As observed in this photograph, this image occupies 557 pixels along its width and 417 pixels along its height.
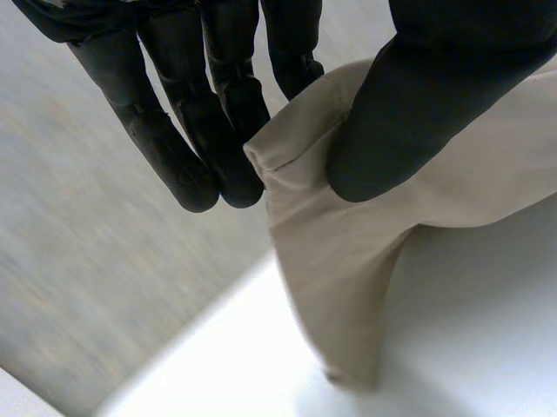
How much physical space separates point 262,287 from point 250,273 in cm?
7.0

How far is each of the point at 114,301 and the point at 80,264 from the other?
8.2 cm

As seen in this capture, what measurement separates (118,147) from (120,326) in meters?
0.30

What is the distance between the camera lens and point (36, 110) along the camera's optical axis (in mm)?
511

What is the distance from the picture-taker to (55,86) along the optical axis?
51.6cm

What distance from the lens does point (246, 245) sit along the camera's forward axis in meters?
0.64

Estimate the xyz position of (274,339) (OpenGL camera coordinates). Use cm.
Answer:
(-0.6, -17.0, -45.3)

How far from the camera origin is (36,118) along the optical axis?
512 millimetres

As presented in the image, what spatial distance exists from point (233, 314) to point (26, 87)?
0.47m

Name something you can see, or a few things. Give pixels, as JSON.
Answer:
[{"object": "white table", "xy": [488, 348]}, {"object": "beige cloth", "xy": [347, 253]}]

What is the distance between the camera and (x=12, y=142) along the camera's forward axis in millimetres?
506

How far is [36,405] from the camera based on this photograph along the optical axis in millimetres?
523

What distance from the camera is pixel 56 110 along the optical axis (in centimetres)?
51.9

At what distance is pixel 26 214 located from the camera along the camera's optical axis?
1.708 ft

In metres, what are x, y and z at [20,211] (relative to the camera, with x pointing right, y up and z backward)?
(-0.396, 0.000, -0.518)
